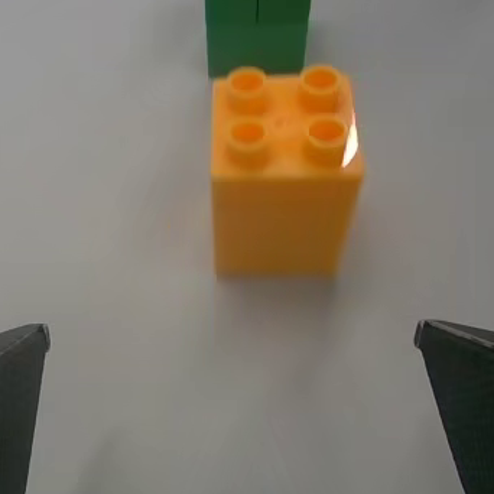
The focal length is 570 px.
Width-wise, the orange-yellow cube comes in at 3.2 cm.
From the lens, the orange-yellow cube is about 12.4 cm away.
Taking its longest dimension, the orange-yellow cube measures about 4.9 cm.
